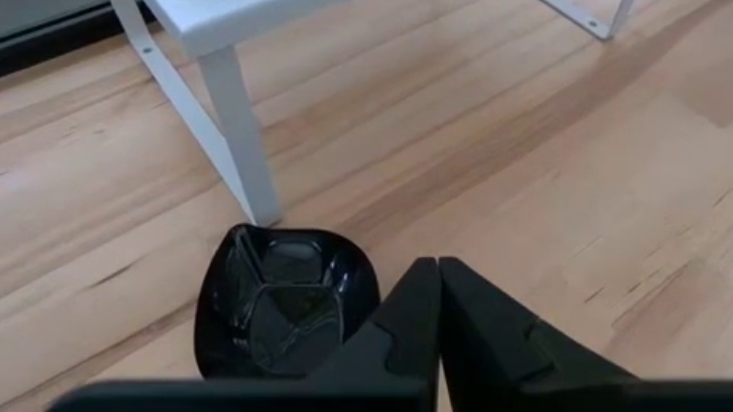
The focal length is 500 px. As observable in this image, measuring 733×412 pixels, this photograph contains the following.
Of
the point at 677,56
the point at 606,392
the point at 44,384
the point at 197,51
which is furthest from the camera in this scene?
the point at 677,56

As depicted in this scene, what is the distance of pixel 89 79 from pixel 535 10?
35.9cm

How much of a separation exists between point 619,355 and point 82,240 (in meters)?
0.297

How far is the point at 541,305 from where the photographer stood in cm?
26.3

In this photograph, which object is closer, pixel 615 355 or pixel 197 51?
pixel 197 51

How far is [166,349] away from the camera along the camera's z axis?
0.255m

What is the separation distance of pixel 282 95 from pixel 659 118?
269 mm

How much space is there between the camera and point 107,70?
38.0 cm

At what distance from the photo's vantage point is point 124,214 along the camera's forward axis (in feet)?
0.992

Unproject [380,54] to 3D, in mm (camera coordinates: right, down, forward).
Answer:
(11, -117, 388)

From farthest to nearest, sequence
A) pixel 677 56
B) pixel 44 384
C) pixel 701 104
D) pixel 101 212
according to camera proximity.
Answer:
pixel 677 56 > pixel 701 104 > pixel 101 212 > pixel 44 384

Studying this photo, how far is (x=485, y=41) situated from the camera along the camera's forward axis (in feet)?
1.302

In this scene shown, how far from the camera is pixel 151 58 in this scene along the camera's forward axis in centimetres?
38.4

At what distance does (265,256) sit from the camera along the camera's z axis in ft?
0.833

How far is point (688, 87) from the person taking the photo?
1.184 feet

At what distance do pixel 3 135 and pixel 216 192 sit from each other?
155 mm

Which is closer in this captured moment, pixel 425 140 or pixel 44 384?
pixel 44 384

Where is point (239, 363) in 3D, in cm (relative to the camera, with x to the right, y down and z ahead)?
(-5.6, 7.0, 22.9)

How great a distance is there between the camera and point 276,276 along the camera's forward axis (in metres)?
0.248

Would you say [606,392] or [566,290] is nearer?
[606,392]

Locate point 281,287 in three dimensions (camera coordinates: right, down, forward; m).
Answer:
(-0.041, 0.039, 0.245)

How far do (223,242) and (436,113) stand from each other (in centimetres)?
17.1

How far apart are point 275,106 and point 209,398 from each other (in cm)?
33.5
